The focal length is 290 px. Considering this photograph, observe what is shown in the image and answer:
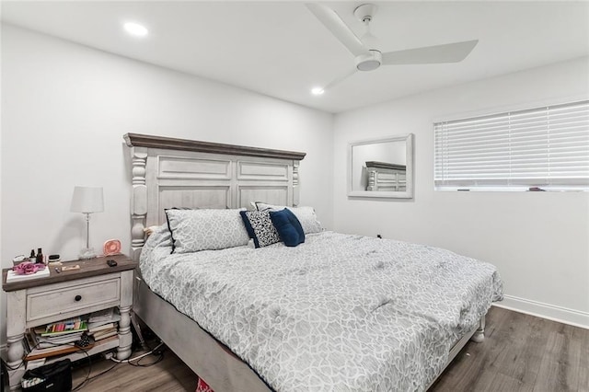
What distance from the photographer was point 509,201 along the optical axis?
10.0ft

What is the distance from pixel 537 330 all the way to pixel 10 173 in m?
4.44

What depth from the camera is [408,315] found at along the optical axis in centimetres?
139

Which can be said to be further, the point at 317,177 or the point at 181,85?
the point at 317,177

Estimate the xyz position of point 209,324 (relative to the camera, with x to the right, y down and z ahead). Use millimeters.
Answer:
(-467, 705, 1608)

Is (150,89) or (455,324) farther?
(150,89)

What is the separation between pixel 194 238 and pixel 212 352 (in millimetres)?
953

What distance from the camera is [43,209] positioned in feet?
7.38

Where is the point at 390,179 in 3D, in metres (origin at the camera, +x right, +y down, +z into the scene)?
(1.32, -0.22, 4.01)

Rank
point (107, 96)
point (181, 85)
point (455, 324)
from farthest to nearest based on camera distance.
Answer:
point (181, 85), point (107, 96), point (455, 324)

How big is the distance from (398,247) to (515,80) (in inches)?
85.8

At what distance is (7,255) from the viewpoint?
211 centimetres

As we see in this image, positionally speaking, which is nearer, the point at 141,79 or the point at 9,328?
the point at 9,328

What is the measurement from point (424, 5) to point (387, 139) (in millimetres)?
2181

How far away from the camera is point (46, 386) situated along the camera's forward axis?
1.69 metres

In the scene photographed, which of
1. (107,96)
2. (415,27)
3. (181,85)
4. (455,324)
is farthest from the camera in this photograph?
(181,85)

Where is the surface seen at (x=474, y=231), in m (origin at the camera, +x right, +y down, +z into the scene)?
(2.01, 0.40, 3.28)

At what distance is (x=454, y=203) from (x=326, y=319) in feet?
9.27

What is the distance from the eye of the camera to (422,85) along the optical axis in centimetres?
339

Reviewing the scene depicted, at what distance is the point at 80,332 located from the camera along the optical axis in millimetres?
2029

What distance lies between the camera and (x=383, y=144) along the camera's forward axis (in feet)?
13.4

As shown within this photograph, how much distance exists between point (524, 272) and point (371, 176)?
2045 millimetres

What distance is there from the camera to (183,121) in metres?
3.02
